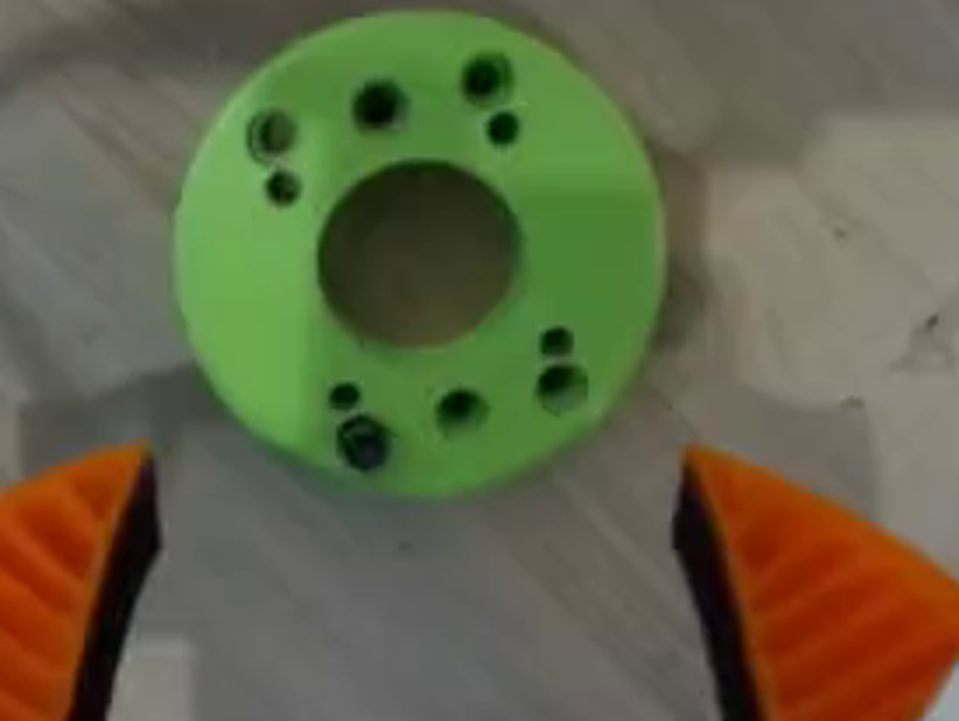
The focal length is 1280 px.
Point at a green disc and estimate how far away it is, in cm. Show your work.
Position in the image: (414, 92)
Endpoints: (205, 144), (637, 360)
Span in pixels = √((637 − 205)² + (360 − 144)²) = 483 px
True span ≈ 8.8 cm
Distance from the camera = focal length × true span / span in pixels = 1280 × 8.8 / 483 = 23.3 cm
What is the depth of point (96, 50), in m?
0.236
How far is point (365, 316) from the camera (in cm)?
25.2
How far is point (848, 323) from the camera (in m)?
0.257
